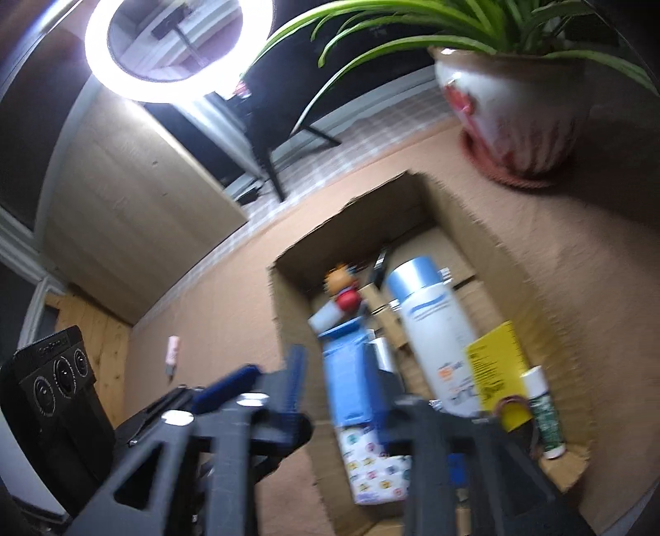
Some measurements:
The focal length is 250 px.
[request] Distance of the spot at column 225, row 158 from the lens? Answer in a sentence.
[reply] The depth of the spot at column 225, row 158 is 46 cm.
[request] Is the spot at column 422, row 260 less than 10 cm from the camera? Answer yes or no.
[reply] No.
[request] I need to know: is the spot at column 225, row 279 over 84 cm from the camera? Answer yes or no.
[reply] No.
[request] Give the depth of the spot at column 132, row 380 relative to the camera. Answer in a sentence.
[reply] The estimated depth of the spot at column 132, row 380 from the camera is 49 cm.
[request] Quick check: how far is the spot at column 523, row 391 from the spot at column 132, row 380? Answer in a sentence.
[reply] The distance separating the spot at column 523, row 391 and the spot at column 132, row 380 is roughly 77 cm.
